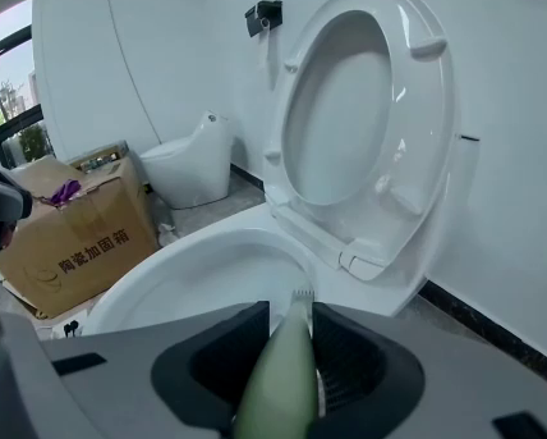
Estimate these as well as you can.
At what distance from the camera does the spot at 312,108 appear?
34.2 cm
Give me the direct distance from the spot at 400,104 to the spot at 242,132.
143.2 cm
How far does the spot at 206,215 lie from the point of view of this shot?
129.7 cm
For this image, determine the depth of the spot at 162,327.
7.0 cm
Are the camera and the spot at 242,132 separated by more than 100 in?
no
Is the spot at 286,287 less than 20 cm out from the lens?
no
